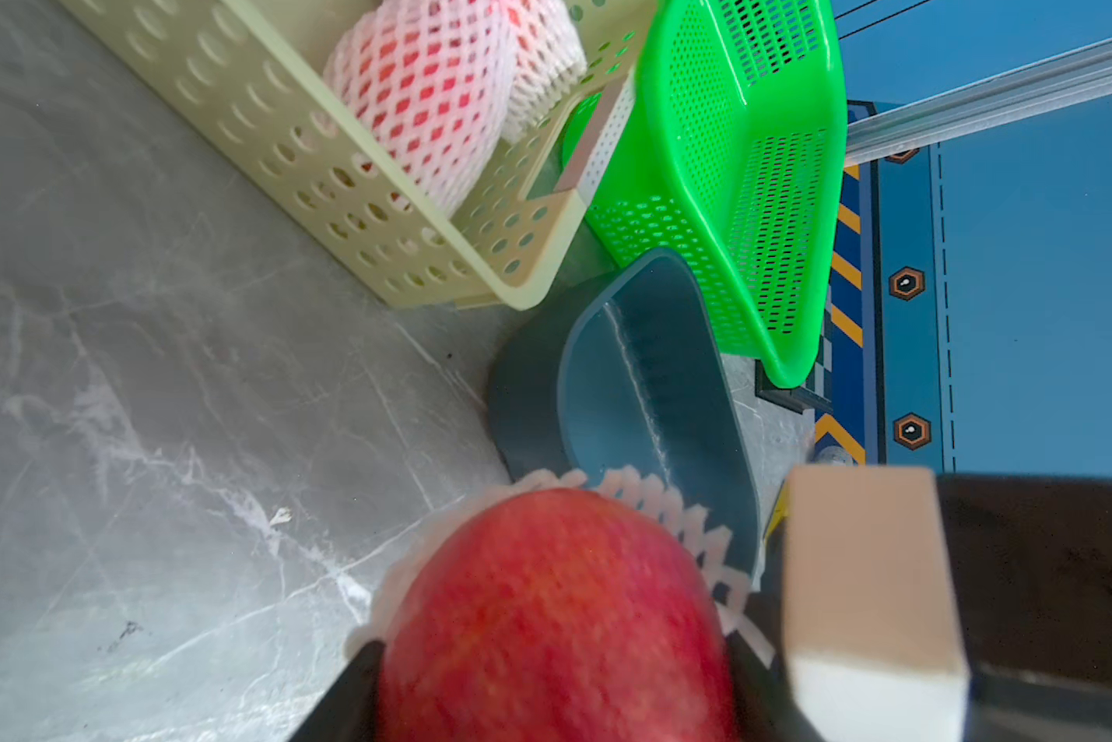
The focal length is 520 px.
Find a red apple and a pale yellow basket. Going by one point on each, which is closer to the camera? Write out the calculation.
Red apple: pixel (553, 727), depth ≈ 7.0 cm
Pale yellow basket: pixel (222, 1), depth ≈ 12.2 cm
Comparison: 7.0 < 12.2
Closer: red apple
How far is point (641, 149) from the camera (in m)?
0.275
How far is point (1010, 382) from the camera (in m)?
0.655
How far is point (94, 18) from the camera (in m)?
0.157
